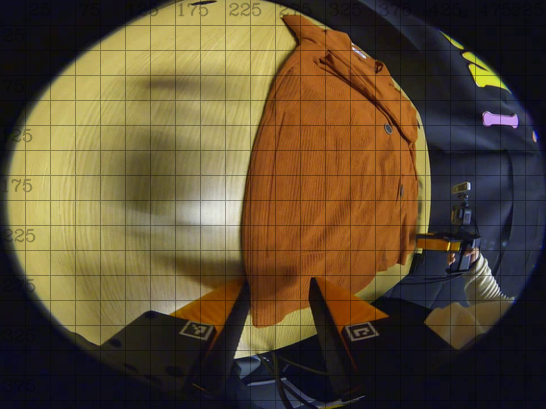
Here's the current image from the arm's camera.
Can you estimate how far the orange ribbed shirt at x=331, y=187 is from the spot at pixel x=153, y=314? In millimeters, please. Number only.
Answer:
184
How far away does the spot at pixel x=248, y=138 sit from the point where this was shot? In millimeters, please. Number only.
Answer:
133
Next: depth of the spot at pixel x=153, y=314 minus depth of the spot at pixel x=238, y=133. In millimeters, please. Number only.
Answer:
-65
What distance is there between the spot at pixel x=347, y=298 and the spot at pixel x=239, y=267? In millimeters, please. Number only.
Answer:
87
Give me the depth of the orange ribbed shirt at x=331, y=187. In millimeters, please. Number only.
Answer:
172
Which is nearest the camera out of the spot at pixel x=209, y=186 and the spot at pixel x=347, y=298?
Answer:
spot at pixel x=347, y=298
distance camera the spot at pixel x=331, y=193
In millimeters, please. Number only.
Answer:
172
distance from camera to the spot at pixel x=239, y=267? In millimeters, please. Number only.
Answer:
138
